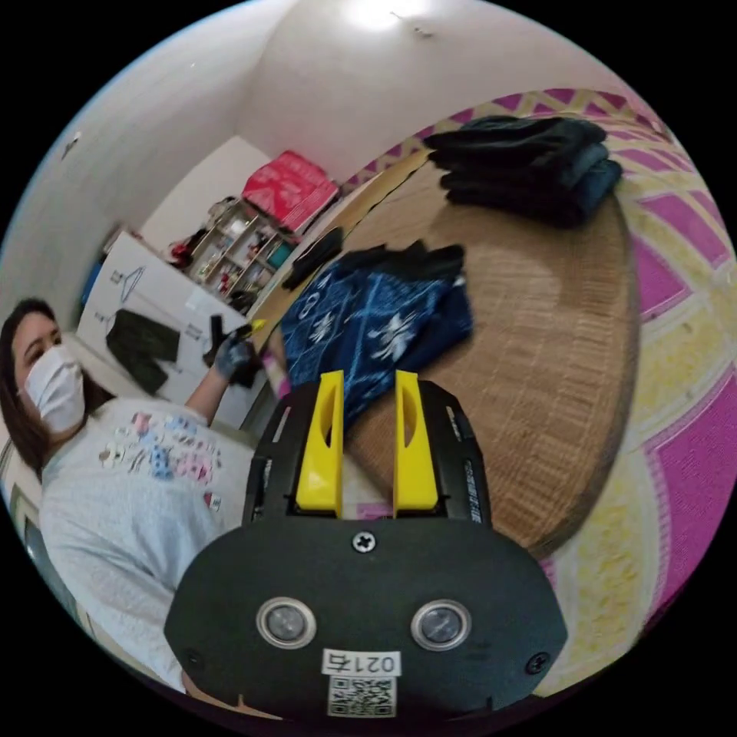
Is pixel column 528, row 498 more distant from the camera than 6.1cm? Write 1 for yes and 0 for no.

1

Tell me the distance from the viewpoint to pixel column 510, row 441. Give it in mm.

about 142mm

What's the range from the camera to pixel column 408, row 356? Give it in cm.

about 23.9cm

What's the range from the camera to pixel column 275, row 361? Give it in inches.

about 22.8in

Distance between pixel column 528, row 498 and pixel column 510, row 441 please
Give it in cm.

about 4.6cm

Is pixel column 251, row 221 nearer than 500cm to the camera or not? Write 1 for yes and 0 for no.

1

